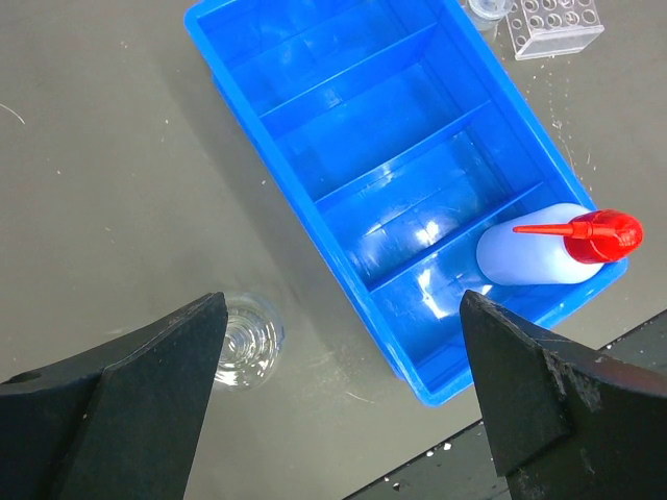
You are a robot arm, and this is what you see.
(1) Estimate how far the white squeeze bottle at column 554, row 245 sits to the left or right of the gripper tips. [cm]
Solution: That's 14.6 cm to the right.
(2) Robot, is the blue bin at column 452, row 141 under 22 cm from your finger tips?
Solution: no
(3) how far do I still have to push forward to be even with the white squeeze bottle at column 554, row 245
[cm]
Solution: Roughly 10.1 cm.
